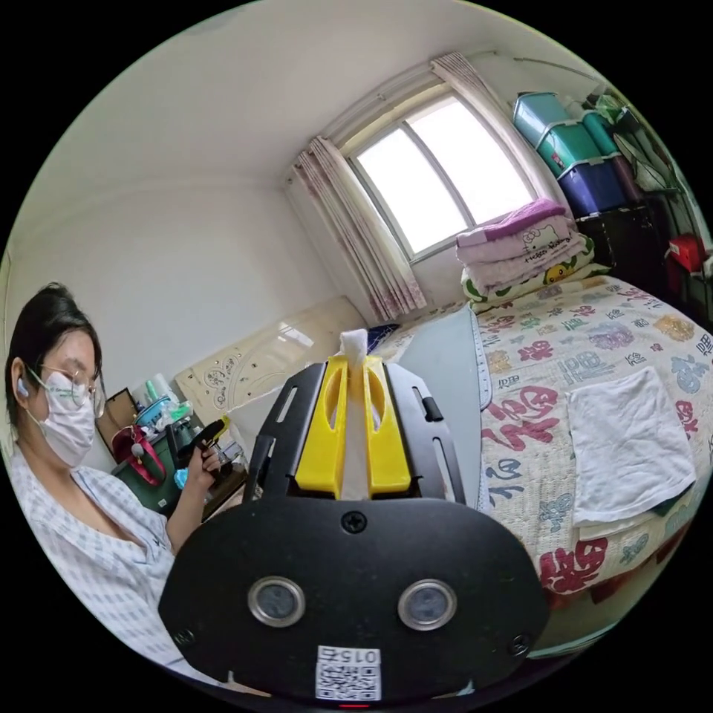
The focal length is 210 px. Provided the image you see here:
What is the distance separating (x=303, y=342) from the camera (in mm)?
2082

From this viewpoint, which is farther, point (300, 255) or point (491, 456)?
point (300, 255)

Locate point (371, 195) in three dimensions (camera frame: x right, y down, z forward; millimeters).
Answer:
(219, -2057, 2110)

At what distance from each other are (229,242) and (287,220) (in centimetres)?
98.9

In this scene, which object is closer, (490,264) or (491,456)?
(491,456)

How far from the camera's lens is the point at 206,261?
157.2 cm

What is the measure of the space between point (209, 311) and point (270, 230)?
52.45 inches

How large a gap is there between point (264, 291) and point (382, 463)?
7.440ft

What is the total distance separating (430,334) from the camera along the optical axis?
1.549m

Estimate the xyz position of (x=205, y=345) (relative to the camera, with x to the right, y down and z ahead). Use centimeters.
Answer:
(-123.0, -13.6, 147.3)

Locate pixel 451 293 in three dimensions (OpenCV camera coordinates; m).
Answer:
(1.068, -0.745, 2.070)

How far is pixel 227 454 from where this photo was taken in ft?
4.046

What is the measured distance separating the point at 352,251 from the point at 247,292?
1.295 metres

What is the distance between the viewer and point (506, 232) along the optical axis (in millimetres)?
998

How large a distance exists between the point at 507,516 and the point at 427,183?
2813 mm

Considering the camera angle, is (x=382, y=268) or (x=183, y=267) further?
(x=382, y=268)

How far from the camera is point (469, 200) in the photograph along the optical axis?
5.468ft

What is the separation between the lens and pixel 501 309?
121.8 centimetres

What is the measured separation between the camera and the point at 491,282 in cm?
115.9

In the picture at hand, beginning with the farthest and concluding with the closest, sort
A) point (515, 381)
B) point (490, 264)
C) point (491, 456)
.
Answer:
point (490, 264) > point (515, 381) > point (491, 456)

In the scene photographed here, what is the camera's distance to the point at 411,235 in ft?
7.316

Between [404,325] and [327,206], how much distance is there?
1.746 metres

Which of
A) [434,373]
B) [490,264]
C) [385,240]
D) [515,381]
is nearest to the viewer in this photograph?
[515,381]
